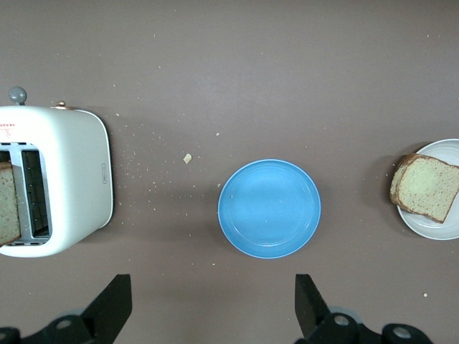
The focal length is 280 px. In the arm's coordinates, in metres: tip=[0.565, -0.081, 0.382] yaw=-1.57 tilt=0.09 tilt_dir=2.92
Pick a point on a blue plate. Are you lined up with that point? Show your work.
Blue plate: at (270, 200)
Where the gripper would land: (230, 171)
Offset right in the picture: about 0.077 m
Offset up in the picture: about -0.057 m
Picture right, in the arm's axes = (cos(yaw), sin(yaw)) = (cos(-1.57), sin(-1.57)) = (0.001, -1.000)
Picture up, in the arm's axes = (-sin(yaw), cos(yaw)) = (1.000, 0.001)
Move = offset right * picture right + offset up * picture up = 0.077 * (0.001, -1.000) + (-0.057) * (1.000, 0.001) = (-0.057, -0.077) m
New position = tip + move = (0.565, -0.081) + (-0.057, -0.077) = (0.508, -0.158) m
Length of the move = sqrt((-0.057)^2 + (-0.077)^2) = 0.096 m
Lined up (within 0.02 m)? 0.096 >= 0.02, so no
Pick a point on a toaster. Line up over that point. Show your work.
Toaster: at (56, 147)
Where the gripper would land: (230, 171)
Offset right in the picture: about -0.239 m
Offset up in the picture: about 0.064 m
Picture right, in the arm's axes = (cos(yaw), sin(yaw)) = (cos(-1.57), sin(-1.57)) = (0.001, -1.000)
Picture up, in the arm's axes = (-sin(yaw), cos(yaw)) = (1.000, 0.001)
Move = offset right * picture right + offset up * picture up = -0.239 * (0.001, -1.000) + 0.064 * (1.000, 0.001) = (0.064, 0.239) m
New position = tip + move = (0.565, -0.081) + (0.064, 0.239) = (0.629, 0.158) m
Length of the move = sqrt(0.064^2 + 0.239^2) = 0.247 m
Lined up before moving (within 0.02 m)? 0.247 >= 0.02, so no
